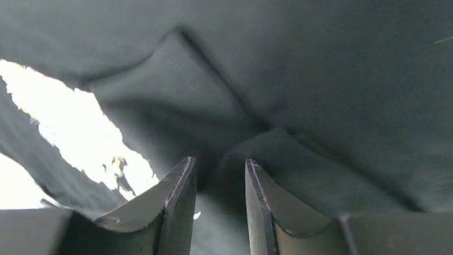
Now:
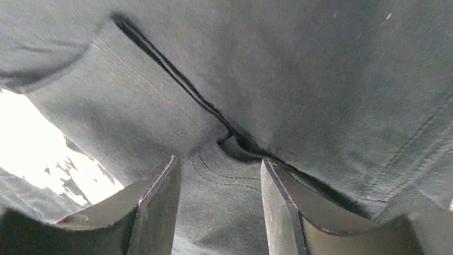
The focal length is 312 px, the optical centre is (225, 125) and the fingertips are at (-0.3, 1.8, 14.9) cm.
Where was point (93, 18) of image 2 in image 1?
[159, 29]
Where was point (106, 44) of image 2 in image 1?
[169, 53]
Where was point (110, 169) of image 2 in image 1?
[159, 166]
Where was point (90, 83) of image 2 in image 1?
[149, 85]
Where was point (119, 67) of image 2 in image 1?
[177, 72]
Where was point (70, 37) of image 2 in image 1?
[137, 45]
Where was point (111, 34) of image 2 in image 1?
[174, 44]
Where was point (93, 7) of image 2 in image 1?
[160, 20]
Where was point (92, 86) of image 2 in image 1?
[151, 88]
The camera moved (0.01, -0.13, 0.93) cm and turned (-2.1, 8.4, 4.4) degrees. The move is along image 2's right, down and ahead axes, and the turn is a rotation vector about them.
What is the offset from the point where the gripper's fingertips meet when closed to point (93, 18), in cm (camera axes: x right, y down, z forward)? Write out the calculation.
Same point in image 1: (159, 29)
Lens distortion: small
Corrected for the turn = (159, 29) rotated by (2.1, -8.4, -4.4) degrees = (100, 19)
Shift in x = 100 - 93 = 7 px, too small to triangulate
Estimated depth ~ 15.7 cm
Right of the camera = (x - centre x) * depth / focal length = (93 - 225) * 15.7 / 312 = -6.6 cm
Down from the camera = (y - centre y) * depth / focal length = (18 - 125) * 15.7 / 312 = -5.4 cm
Offset = (right, down, depth) - fingertips = (-6.6, -5.4, 15.7) - (-0.3, 1.8, 14.9) = (-6.3, -7.2, 0.8) cm
Between the fingers? no
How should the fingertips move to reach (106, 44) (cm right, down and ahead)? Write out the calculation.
Same point in image 1: (169, 53)
Lens distortion: small
Corrected for the turn = (169, 53) rotated by (2.1, -8.4, -4.4) degrees = (113, 44)
Shift in x = 113 - 106 = 7 px, too small to triangulate
Estimated depth ~ 15.7 cm
Right of the camera = (x - centre x) * depth / focal length = (106 - 225) * 15.7 / 312 = -6.0 cm
Down from the camera = (y - centre y) * depth / focal length = (44 - 125) * 15.7 / 312 = -4.1 cm
Offset = (right, down, depth) - fingertips = (-6.0, -4.1, 15.7) - (-0.3, 1.8, 14.9) = (-5.7, -5.9, 0.8) cm
Between the fingers? no
